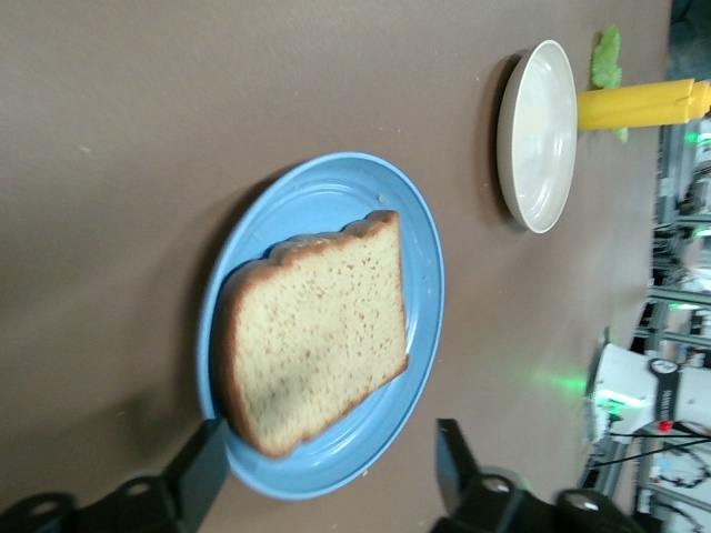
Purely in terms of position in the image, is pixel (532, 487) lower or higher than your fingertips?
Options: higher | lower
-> lower
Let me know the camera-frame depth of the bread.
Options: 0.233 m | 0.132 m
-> 0.233 m
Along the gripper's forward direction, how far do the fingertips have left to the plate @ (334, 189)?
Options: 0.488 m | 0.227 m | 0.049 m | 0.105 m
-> 0.105 m
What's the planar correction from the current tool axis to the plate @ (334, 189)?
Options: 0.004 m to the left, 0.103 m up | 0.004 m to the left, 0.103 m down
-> 0.004 m to the left, 0.103 m up
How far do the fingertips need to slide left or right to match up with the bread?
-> 0.017 m to the left
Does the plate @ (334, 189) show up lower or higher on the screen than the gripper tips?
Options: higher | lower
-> higher
